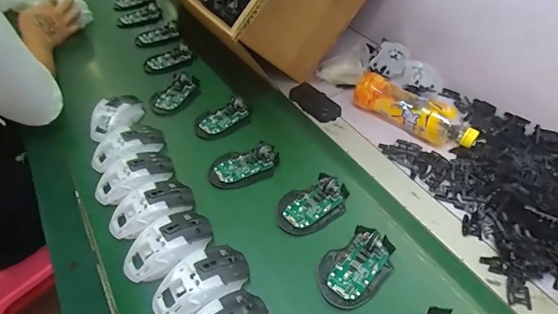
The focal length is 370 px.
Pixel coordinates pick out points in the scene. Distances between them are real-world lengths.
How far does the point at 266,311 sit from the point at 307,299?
0.181 feet

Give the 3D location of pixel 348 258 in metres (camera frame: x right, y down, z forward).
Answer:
(0.090, 0.132, 0.475)

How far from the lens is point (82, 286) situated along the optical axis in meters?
0.44

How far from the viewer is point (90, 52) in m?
0.85

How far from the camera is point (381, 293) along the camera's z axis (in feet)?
1.48

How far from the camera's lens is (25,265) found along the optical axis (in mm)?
717

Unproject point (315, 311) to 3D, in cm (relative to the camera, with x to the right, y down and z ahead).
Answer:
(4.3, 18.4, 43.6)

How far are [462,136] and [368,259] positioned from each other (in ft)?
0.91

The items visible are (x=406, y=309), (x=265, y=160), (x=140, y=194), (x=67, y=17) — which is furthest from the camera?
(x=67, y=17)

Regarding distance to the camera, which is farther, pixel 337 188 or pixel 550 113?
pixel 550 113

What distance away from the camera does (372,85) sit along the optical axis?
0.66 m

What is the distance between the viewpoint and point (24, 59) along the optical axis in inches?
19.15

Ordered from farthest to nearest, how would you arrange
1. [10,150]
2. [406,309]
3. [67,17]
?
[67,17] > [10,150] > [406,309]

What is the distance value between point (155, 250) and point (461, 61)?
2.072 ft

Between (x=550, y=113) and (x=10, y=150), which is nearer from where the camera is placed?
(x=550, y=113)

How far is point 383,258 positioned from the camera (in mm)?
476

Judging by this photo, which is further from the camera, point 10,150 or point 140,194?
point 10,150

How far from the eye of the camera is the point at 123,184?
1.725 feet

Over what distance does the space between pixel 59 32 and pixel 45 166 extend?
13.32 inches

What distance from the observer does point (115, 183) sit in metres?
0.53

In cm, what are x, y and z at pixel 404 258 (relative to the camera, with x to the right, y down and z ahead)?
(16.5, 13.3, 48.2)

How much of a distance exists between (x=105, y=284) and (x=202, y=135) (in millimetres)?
282

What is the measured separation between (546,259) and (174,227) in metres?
0.47
